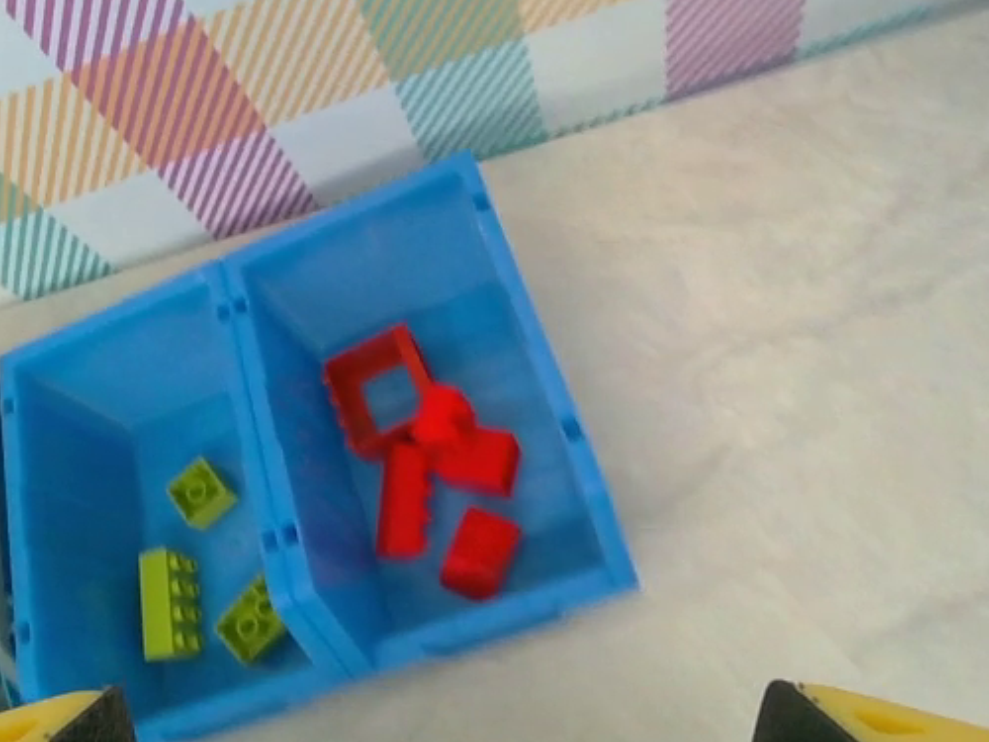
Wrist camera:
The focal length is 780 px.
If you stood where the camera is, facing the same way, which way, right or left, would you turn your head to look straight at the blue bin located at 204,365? left
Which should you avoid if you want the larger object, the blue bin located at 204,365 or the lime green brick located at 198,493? the lime green brick
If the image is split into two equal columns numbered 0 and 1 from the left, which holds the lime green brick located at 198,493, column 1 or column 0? column 0
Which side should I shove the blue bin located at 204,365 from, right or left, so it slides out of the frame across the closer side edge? right
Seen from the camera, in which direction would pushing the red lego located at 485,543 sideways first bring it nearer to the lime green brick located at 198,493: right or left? left
